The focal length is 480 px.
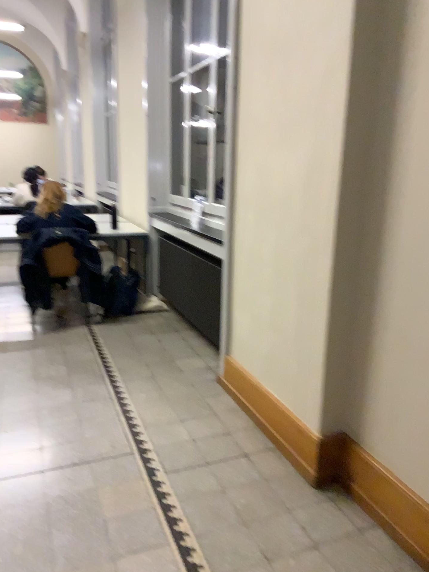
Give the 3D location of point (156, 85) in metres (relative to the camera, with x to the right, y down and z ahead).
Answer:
(-0.53, -1.83, 4.38)

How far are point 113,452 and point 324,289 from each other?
1237 millimetres

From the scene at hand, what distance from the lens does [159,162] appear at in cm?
436

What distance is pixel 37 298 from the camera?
3.87 m

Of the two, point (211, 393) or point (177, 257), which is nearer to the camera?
point (211, 393)

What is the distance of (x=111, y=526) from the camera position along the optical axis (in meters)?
1.81

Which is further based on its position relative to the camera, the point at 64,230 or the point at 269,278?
the point at 64,230

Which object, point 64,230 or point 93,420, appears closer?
point 93,420

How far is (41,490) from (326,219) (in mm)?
1610

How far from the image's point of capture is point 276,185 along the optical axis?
221cm

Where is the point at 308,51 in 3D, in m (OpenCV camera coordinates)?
(0.37, -0.93, 1.89)

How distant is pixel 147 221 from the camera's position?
4.47m

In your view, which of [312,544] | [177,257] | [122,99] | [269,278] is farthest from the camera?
[122,99]

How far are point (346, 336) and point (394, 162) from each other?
72cm

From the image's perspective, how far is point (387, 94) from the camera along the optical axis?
1692mm

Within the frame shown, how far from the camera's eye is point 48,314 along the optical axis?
12.9 ft

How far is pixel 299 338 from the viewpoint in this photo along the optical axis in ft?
6.98

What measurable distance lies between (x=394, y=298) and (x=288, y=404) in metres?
0.80

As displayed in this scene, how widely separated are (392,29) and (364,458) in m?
1.61

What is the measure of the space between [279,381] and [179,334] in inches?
65.2

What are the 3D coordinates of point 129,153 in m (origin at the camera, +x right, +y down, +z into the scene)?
(-0.85, -1.32, 4.78)

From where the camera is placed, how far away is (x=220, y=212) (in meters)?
3.19

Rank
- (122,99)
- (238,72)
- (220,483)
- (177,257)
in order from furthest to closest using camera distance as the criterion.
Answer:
(122,99)
(177,257)
(238,72)
(220,483)
